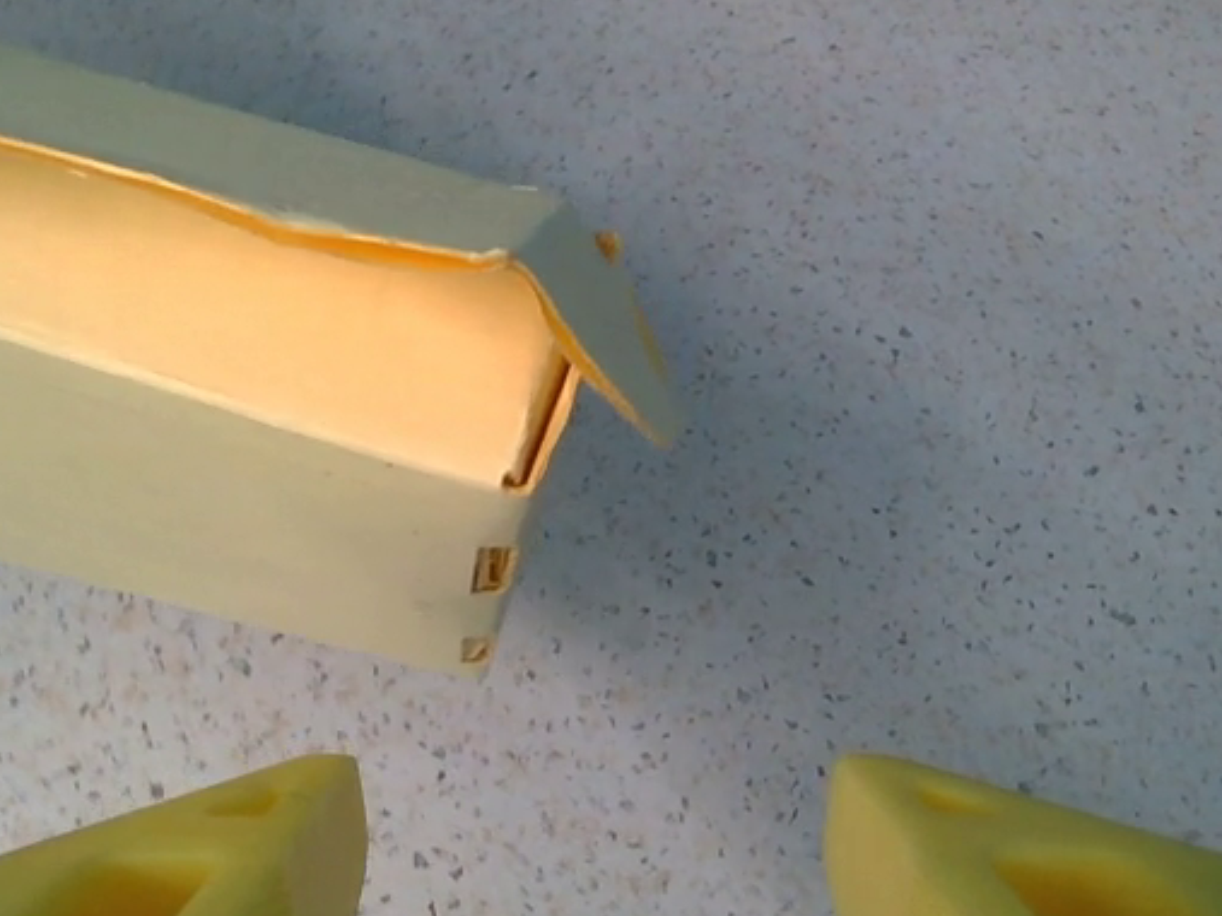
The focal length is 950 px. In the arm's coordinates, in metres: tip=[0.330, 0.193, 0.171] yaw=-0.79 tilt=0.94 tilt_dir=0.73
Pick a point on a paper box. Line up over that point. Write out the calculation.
Paper box: at (150, 343)
Spot straight below the gripper: (554, 888)
Error right in the image ≈ -0.050 m
Error up in the image ≈ 0.046 m
Image right, in the arm's axes = (cos(yaw), sin(yaw)) = (cos(-0.79), sin(-0.79)) = (0.704, -0.710)
Image up, in the arm's axes = (-sin(yaw), cos(yaw)) = (0.710, 0.704)
Move = error right × image right + error up × image up = -0.050 × (0.704, -0.710) + 0.046 × (0.710, 0.704) = (-0.003, 0.068) m
Goal = tip + move = (0.330, 0.193) + (-0.003, 0.068) = (0.327, 0.261) m
Distance to move = √((-0.003)² + 0.068²) = 0.068 m
Lined up already (within 0.02 m)? 0.068 ≥ 0.02, so no
